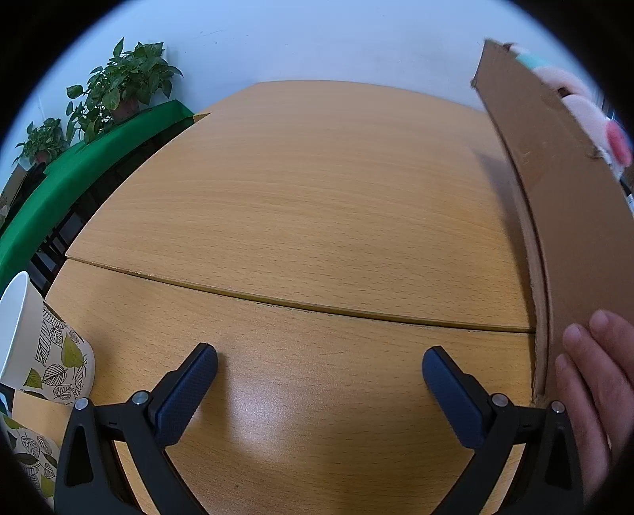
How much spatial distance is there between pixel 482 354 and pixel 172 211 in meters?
0.253

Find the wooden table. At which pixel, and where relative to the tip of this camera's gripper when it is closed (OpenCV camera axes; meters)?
(317,206), offset (0.000, -0.086, 0.049)

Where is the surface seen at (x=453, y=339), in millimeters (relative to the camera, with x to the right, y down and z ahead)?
(74, 36, 117)

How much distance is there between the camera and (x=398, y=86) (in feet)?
1.867

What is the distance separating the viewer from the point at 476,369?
4.12 inches

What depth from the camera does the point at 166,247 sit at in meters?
0.157

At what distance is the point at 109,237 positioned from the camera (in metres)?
0.167

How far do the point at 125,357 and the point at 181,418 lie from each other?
0.078 m

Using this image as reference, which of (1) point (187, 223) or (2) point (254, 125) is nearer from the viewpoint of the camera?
(1) point (187, 223)

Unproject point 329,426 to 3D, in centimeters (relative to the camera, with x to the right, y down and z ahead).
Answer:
(0.5, 6.7, 9.4)

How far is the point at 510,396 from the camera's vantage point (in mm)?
92

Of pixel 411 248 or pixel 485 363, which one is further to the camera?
pixel 411 248

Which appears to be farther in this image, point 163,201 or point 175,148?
point 175,148

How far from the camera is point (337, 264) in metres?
0.146

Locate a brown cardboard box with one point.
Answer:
[555, 190]

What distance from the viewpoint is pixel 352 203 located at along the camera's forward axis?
182mm

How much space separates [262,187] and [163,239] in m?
0.093

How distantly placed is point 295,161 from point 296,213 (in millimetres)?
82

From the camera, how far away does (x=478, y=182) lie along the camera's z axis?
21.6 centimetres
